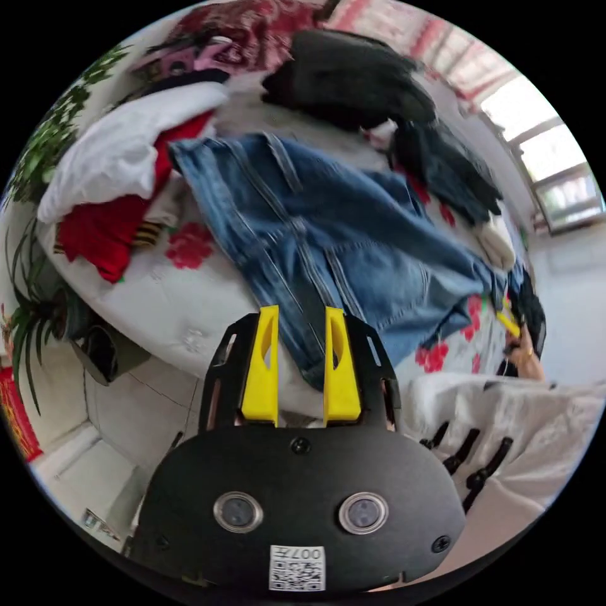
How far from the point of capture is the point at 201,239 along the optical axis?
23.6cm

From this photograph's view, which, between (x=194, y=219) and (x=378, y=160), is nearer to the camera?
(x=194, y=219)

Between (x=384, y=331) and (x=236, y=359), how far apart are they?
0.879ft

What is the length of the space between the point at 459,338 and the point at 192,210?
66.9cm

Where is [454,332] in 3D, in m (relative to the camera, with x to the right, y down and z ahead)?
(0.376, 0.060, 0.351)

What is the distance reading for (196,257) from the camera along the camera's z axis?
23.2cm

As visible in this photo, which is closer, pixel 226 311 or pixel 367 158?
pixel 226 311

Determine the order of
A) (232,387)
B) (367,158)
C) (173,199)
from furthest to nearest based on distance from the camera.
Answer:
1. (367,158)
2. (173,199)
3. (232,387)

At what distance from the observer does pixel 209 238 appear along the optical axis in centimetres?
24.0

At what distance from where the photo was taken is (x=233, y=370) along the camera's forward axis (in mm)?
76

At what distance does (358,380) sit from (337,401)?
0.015m

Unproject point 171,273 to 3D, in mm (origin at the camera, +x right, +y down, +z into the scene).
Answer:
(-200, -52, 218)

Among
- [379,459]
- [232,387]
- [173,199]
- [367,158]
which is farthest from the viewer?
[367,158]

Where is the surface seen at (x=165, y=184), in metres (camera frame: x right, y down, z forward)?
(-0.211, -0.187, 0.177)

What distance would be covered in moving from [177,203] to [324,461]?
1.144 ft

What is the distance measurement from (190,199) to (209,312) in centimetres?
20.2

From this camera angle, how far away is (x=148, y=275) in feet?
0.677

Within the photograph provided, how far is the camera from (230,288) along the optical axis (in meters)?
0.240

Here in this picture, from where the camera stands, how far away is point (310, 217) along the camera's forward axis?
0.263m

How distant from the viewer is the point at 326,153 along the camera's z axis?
313 millimetres

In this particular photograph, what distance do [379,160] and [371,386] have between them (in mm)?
545

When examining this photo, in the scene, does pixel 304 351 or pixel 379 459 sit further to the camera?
pixel 304 351

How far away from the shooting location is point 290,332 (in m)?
0.245
